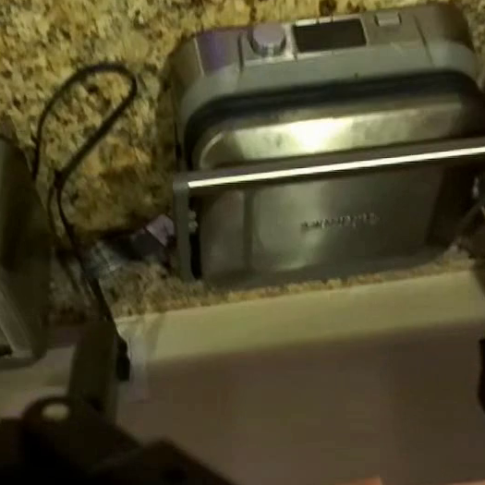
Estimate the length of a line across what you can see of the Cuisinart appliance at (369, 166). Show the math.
Real span ~ 26.2 cm
Edge pixels: (353, 15), (381, 269)
Span in the image = sqrt((381 - 353)**2 + (269 - 15)**2) = 256 px
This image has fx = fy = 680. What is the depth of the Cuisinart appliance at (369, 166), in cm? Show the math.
Distance = focal length * real span / span in the image = 680 * 26.2 / 256 = 69.6 cm
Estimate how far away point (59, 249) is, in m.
0.882
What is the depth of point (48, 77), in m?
0.685
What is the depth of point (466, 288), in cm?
84.5
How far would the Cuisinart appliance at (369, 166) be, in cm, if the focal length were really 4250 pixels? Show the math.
Distance = focal length * real span / span in the image = 4250 * 26.2 / 256 = 435.0 cm
